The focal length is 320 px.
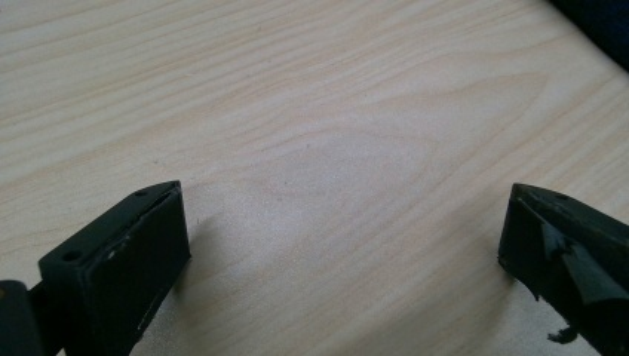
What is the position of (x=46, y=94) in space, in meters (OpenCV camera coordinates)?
(-0.109, -0.034, 0.130)

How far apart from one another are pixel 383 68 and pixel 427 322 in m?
0.10

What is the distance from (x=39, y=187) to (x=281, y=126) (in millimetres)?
88

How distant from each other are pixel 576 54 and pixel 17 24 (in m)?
0.25

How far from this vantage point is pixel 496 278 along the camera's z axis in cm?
9.9

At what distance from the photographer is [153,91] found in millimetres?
131

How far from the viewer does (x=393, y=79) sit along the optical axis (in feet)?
0.43

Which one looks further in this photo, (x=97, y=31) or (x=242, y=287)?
(x=97, y=31)

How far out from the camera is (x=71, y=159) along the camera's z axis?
0.12 meters

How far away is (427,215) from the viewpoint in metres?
0.11

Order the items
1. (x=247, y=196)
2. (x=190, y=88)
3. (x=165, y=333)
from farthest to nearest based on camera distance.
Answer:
(x=190, y=88) → (x=247, y=196) → (x=165, y=333)

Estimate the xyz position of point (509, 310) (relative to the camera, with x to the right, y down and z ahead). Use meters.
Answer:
(0.058, 0.039, 0.095)

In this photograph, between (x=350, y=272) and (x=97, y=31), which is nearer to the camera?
(x=350, y=272)

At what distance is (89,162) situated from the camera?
0.12 metres

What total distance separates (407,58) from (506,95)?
0.138 ft

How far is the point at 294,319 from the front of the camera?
93mm

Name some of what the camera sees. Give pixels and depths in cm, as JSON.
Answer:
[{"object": "garment", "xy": [601, 22], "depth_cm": 13.9}]

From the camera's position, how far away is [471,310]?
0.310 feet
